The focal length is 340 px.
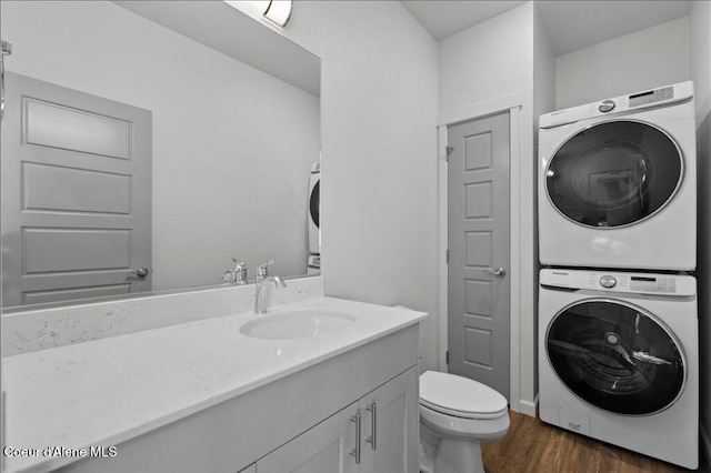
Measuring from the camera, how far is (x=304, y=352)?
89 cm

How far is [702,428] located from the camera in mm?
1856

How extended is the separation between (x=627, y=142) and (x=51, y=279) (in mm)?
2516

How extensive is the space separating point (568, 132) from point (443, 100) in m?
0.94

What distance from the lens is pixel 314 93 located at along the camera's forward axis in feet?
5.43

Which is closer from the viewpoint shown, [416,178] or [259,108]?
[259,108]

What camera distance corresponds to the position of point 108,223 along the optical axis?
1027mm

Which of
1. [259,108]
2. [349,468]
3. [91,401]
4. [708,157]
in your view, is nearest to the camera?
[91,401]

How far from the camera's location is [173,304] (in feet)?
3.78

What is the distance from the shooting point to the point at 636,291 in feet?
5.77

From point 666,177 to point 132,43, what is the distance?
2352 millimetres

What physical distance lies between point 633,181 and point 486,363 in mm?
1431

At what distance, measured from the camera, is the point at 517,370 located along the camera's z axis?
2252 mm

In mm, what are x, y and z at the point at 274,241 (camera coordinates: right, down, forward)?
(-354, 22, 1512)

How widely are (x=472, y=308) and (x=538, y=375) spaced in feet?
1.89

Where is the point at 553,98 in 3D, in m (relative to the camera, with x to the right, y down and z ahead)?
(1.63, -1.14, 2.83)

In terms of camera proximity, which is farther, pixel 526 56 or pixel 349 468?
pixel 526 56

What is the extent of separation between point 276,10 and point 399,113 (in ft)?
3.32

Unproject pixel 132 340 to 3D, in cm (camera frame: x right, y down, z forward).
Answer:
(-64, 30, 99)

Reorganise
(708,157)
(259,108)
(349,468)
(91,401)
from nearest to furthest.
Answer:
(91,401), (349,468), (259,108), (708,157)

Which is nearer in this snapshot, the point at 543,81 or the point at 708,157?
the point at 708,157

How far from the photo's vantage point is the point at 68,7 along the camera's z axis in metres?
0.95

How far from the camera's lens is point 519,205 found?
225 cm
